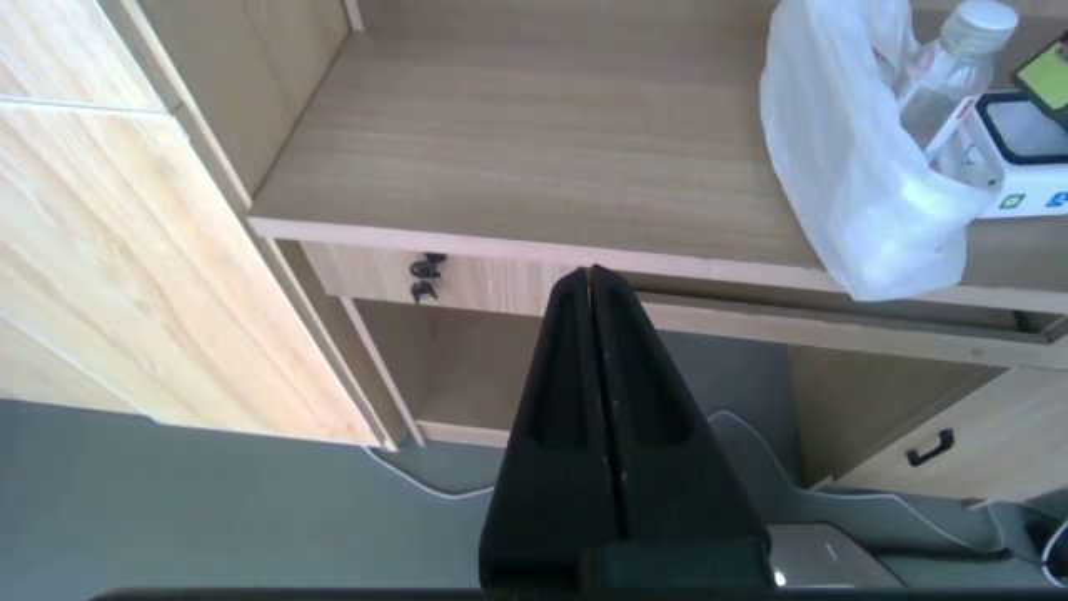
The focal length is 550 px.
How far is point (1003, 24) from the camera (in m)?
0.368
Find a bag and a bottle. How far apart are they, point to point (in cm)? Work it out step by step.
Bag: at (885, 211), depth ~ 39.6 cm
Bottle: at (947, 75), depth ~ 39.6 cm
Gap across the image ~ 10.9 cm
Depth gap = 39.6 - 39.6 = 0.0 cm
Total distance = sqrt(gap across the image**2 + depth gap**2) = sqrt(10.9**2 + 0.0**2) = 10.9 cm
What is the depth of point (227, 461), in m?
1.082
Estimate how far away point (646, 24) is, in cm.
69.7
